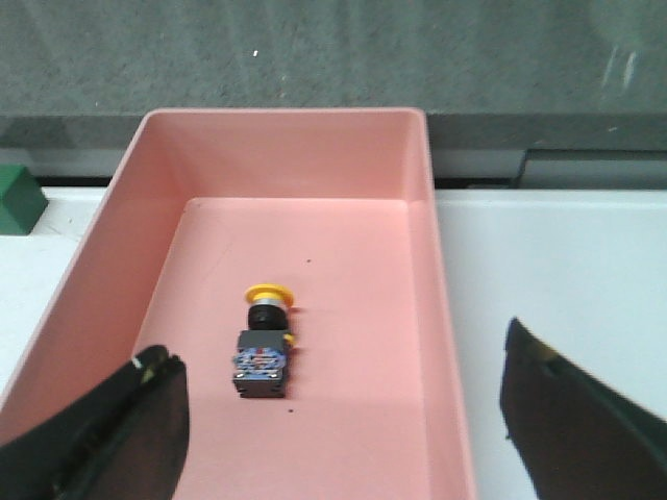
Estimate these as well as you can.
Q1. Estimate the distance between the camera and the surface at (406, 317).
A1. Roughly 16.0 in from the viewpoint.

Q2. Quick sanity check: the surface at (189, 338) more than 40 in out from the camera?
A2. no

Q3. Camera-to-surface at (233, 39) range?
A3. The camera is 21.5 in from the surface at (233, 39).

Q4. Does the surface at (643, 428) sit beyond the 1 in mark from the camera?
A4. yes

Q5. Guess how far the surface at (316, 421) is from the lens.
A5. I'd say 14.0 in.

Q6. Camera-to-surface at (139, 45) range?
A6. The surface at (139, 45) sits about 21.4 in away.

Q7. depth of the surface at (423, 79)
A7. I'd say 18.8 in.

